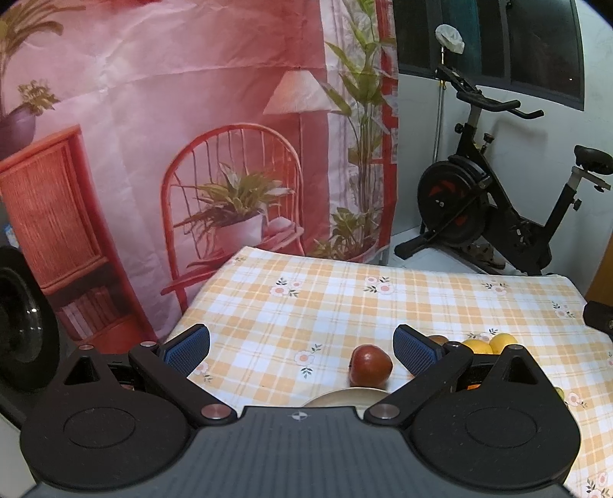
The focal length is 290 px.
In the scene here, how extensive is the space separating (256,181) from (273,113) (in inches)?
7.17

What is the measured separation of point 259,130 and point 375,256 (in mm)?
775

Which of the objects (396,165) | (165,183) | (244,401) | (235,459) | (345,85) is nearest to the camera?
(235,459)

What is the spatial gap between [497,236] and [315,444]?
150.0 centimetres

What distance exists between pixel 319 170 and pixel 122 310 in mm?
676

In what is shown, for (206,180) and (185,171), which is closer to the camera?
(185,171)

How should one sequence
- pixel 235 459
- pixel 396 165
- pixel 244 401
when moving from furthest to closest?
pixel 396 165 → pixel 244 401 → pixel 235 459

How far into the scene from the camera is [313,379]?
1.299 feet

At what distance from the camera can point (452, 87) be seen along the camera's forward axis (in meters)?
1.317

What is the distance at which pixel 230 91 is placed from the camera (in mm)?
562

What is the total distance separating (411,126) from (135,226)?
1.478 meters

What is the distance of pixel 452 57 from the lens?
4.151 feet

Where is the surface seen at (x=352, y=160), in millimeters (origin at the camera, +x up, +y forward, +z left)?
(334, 913, -176)

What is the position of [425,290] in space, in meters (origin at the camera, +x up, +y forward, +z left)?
(-0.062, 0.549, -0.258)

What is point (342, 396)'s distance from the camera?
34.4 centimetres

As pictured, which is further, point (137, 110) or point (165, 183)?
point (165, 183)

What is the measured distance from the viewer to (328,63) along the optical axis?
2.248 feet

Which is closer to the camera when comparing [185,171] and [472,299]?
[472,299]

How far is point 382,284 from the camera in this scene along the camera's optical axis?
576mm

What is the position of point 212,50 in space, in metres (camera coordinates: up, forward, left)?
(0.462, 0.486, 0.194)

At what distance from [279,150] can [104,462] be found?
0.758 metres

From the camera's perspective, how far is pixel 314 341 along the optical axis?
1.510 feet

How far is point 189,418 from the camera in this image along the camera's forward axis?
0.060m
